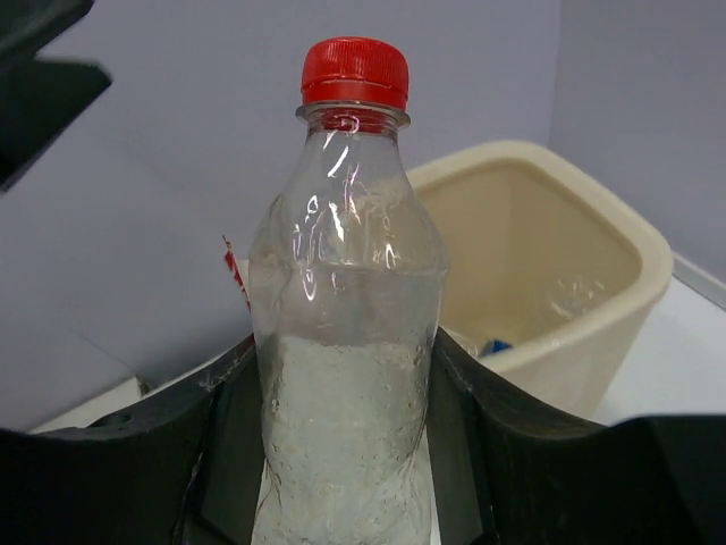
The surface at (394, 196) appears at a camera distance of 4.6 inches.
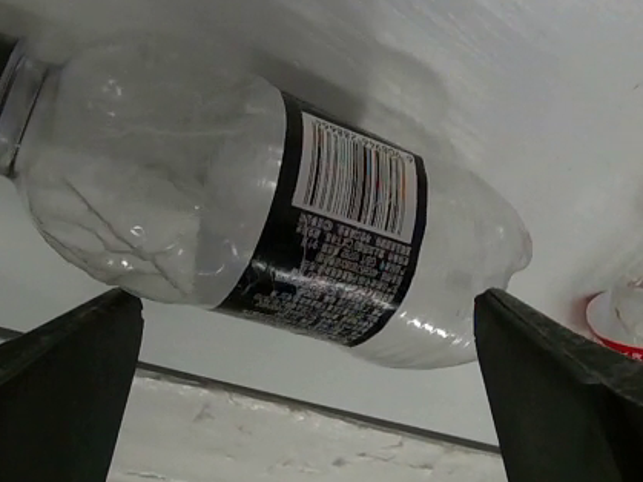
The surface at (427, 381) appears at a camera distance of 11.6 inches.
